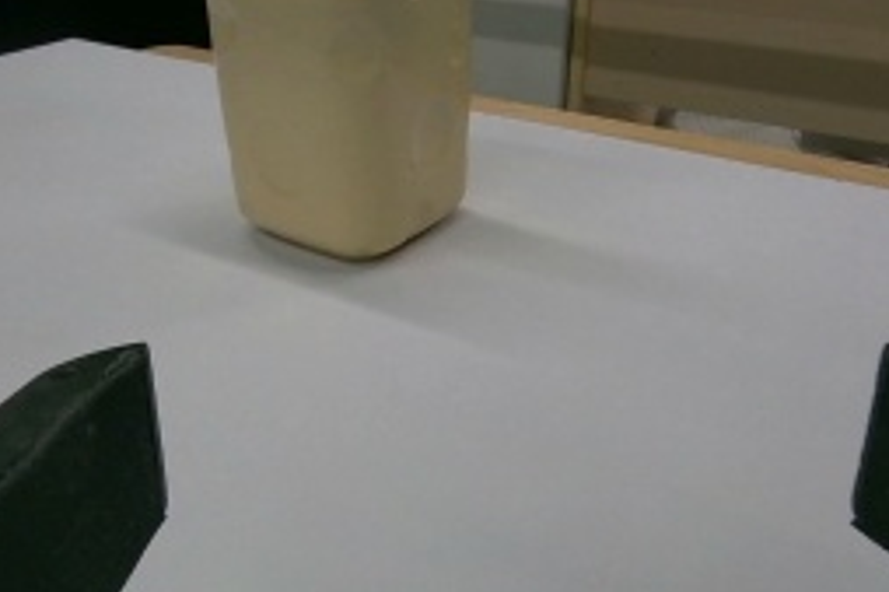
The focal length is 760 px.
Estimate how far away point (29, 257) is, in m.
0.316
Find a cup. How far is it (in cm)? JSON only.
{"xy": [341, 26], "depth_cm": 25.2}
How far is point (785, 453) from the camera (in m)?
0.213
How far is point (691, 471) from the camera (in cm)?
20.7
